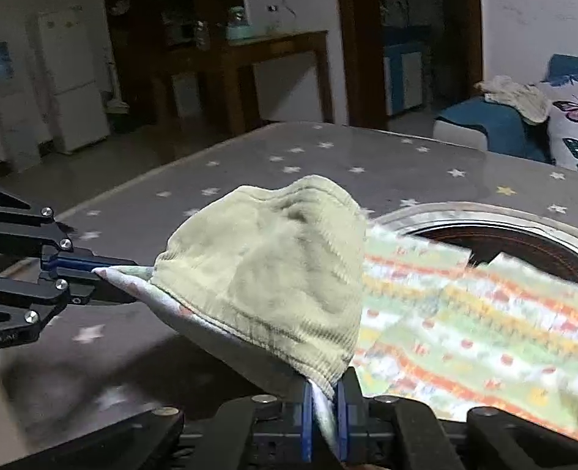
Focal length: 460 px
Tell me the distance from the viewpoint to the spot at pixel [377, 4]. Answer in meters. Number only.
2.51

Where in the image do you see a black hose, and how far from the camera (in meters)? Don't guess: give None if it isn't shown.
None

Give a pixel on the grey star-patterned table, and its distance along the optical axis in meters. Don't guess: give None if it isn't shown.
[262, 163], 0.73 m

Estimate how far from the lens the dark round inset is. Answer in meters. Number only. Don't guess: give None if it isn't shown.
0.43

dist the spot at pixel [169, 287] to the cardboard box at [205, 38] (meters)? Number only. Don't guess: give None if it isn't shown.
None

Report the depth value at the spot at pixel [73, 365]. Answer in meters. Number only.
0.35

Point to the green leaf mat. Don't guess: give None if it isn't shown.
None

